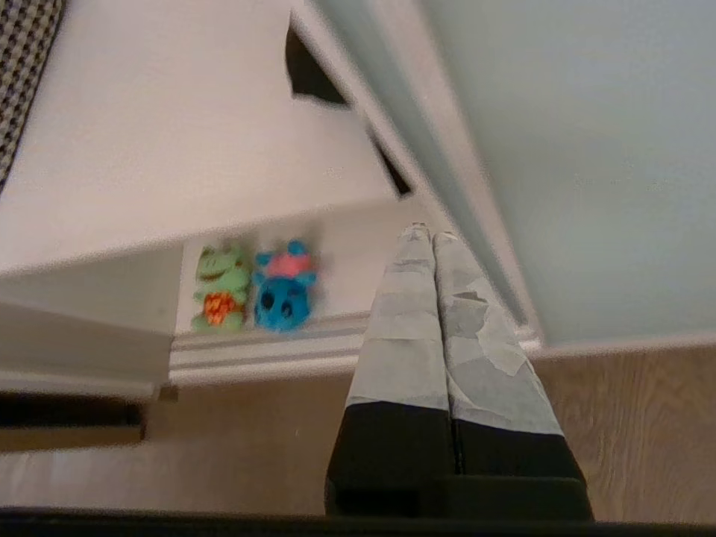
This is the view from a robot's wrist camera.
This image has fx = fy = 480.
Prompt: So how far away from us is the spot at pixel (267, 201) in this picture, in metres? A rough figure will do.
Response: It's 0.53 metres away.

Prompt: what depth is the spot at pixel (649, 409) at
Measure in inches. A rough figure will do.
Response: 32 inches or so.

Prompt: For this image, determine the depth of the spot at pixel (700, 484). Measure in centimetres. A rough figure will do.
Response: Roughly 76 centimetres from the viewpoint.

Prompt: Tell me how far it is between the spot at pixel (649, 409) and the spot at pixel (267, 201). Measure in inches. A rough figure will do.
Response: Best guess: 30 inches.

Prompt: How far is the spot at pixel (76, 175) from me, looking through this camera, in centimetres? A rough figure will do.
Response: Depth: 65 centimetres.

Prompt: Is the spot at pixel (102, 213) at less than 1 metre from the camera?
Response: Yes.

